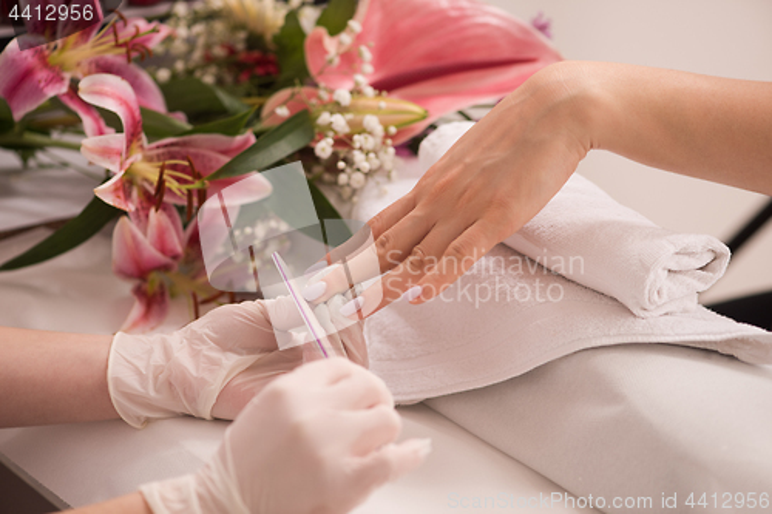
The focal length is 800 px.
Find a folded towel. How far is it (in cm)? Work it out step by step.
Position in the image: (607, 243)
Opposite edges: (419, 153), (706, 289)
Span in pixels = sqrt((706 - 419)^2 + (289 - 153)^2) = 318 px
Real span ≈ 21.9 cm
Depth = focal length * real span / span in pixels = 800 * 21.9 / 318 = 55.1 cm
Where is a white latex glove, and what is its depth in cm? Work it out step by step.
Position in the image: (207, 361)
Opposite edges: (111, 392), (358, 328)
Span in pixels = sqrt((358 - 111)^2 + (392 - 328)^2) = 255 px
Real span ≈ 17.9 cm
Depth = focal length * real span / span in pixels = 800 * 17.9 / 255 = 56.2 cm
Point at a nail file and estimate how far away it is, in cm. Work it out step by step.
Position in the image: (301, 304)
Opposite edges: (274, 252), (329, 355)
Span in pixels = sqrt((329 - 274)^2 + (355 - 252)^2) = 117 px
Real span ≈ 7.5 cm
Depth = focal length * real span / span in pixels = 800 * 7.5 / 117 = 51.3 cm
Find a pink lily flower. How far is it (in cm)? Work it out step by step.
Position in the image: (158, 156)
Opposite edges: (81, 98), (266, 195)
Span in pixels = sqrt((266 - 81)^2 + (195 - 98)^2) = 209 px
Real span ≈ 16.3 cm
Depth = focal length * real span / span in pixels = 800 * 16.3 / 209 = 62.4 cm
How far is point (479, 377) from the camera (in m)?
0.564
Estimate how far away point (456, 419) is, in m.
0.584
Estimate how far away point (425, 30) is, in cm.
80.1
